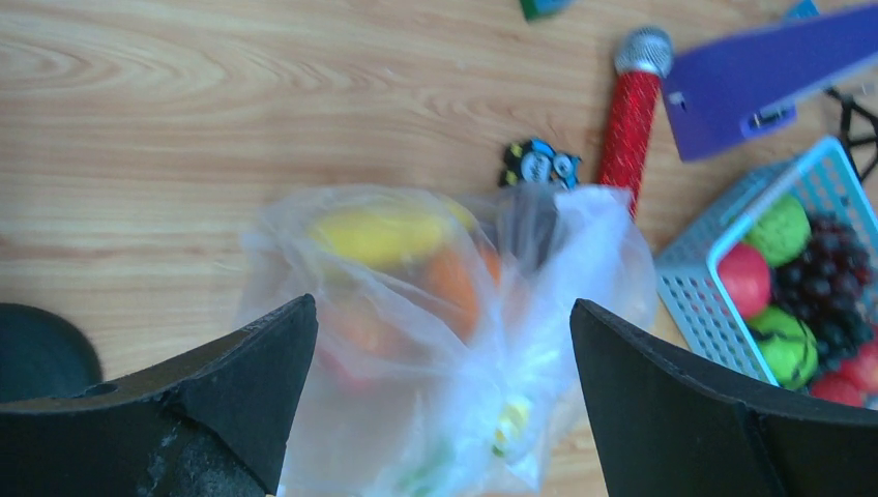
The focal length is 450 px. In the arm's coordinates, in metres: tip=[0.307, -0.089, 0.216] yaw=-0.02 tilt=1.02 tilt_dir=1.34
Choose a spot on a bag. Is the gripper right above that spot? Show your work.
Bag: at (446, 280)
Spot straight below the gripper: (383, 300)
Error right in the image ~ 0.036 m
Error up in the image ~ 0.012 m
Image right, in the arm's axes = (cos(yaw), sin(yaw)) = (cos(-0.02), sin(-0.02)) = (1.000, -0.020)
Image up, in the arm's axes = (-sin(yaw), cos(yaw)) = (0.020, 1.000)
Move = error right * image right + error up * image up = 0.036 * (1.000, -0.020) + 0.012 * (0.020, 1.000) = (0.036, 0.011) m
Target = tip + move = (0.307, -0.089) + (0.036, 0.011) = (0.343, -0.078) m
Length of the move = sqrt(0.036**2 + 0.011**2) = 0.038 m
Lined up (within 0.02 m)? 0.038 >= 0.02, so no
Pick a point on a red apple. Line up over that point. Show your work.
Red apple: at (741, 269)
Spot straight below the gripper: (383, 300)
Error right in the image ~ 0.316 m
Error up in the image ~ 0.026 m
Image right, in the arm's axes = (cos(yaw), sin(yaw)) = (cos(-0.02), sin(-0.02)) = (1.000, -0.020)
Image up, in the arm's axes = (-sin(yaw), cos(yaw)) = (0.020, 1.000)
Move = error right * image right + error up * image up = 0.316 * (1.000, -0.020) + 0.026 * (0.020, 1.000) = (0.317, 0.020) m
Target = tip + move = (0.307, -0.089) + (0.317, 0.020) = (0.624, -0.069) m
Length of the move = sqrt(0.317**2 + 0.020**2) = 0.318 m
Lined up to begin with (within 0.02 m)? 0.318 >= 0.02, so no
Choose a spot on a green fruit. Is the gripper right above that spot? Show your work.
Green fruit: at (782, 333)
Spot straight below the gripper: (383, 300)
Error right in the image ~ 0.359 m
Error up in the image ~ -0.029 m
Image right, in the arm's axes = (cos(yaw), sin(yaw)) = (cos(-0.02), sin(-0.02)) = (1.000, -0.020)
Image up, in the arm's axes = (-sin(yaw), cos(yaw)) = (0.020, 1.000)
Move = error right * image right + error up * image up = 0.359 * (1.000, -0.020) + (-0.029) * (0.020, 1.000) = (0.358, -0.036) m
Target = tip + move = (0.307, -0.089) + (0.358, -0.036) = (0.665, -0.125) m
Length of the move = sqrt(0.358**2 + (-0.036)**2) = 0.360 m
Lined up (within 0.02 m)? 0.360 >= 0.02, so no
